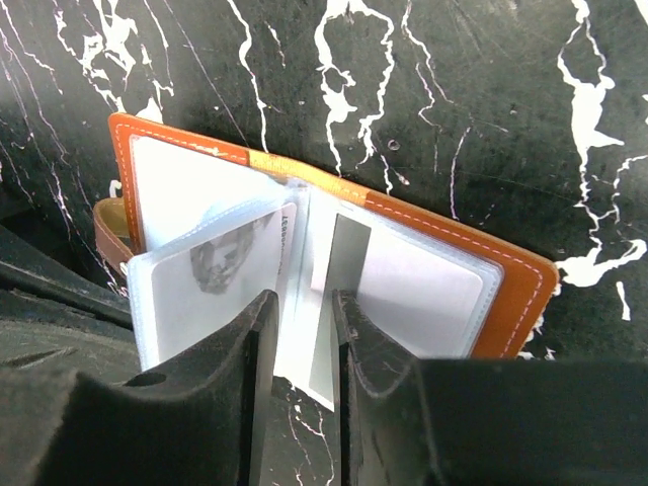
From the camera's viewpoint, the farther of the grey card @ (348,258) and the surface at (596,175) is the grey card @ (348,258).
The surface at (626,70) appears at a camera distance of 91 millimetres.
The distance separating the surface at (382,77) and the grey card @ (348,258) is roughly 55 millimetres.
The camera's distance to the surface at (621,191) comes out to 101 millimetres.
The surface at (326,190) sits 138 millimetres from the camera.
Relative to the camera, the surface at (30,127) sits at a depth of 230 millimetres.
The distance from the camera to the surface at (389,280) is 135 millimetres.
